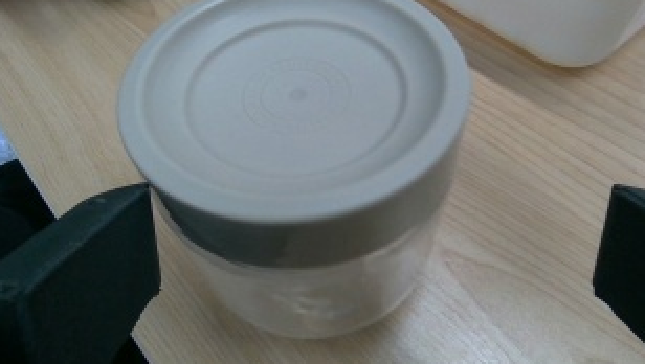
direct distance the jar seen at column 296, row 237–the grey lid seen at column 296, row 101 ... 1.4 in
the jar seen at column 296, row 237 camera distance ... 3.3 in
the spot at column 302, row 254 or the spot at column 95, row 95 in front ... the spot at column 302, row 254
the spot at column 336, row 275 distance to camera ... 4.1 in
